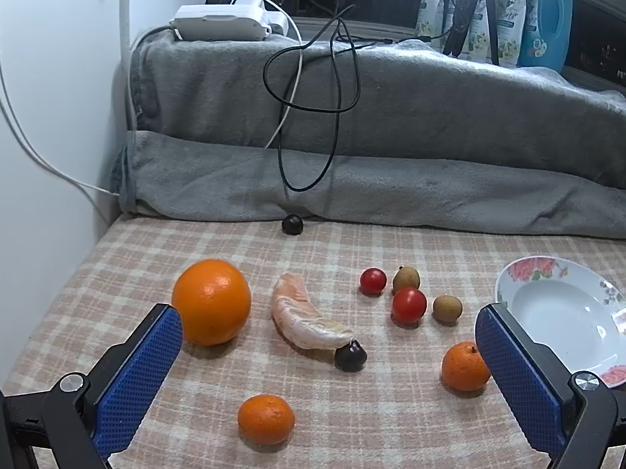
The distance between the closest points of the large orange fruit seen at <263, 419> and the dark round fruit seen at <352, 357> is 6.2cm.
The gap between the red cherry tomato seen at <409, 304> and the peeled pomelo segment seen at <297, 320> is 5.3cm.
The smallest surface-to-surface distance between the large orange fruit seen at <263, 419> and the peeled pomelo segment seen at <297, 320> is 5.8cm.
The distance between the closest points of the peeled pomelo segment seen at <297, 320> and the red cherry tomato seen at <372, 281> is 5.1cm.
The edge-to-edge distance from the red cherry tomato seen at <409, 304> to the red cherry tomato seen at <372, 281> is 2.5cm.
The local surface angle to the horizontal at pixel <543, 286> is 30 degrees.
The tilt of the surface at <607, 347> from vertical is 59 degrees.
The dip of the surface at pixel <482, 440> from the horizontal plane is 0 degrees.
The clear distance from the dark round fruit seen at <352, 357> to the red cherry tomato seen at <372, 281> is 7.2cm.
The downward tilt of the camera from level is 36 degrees.
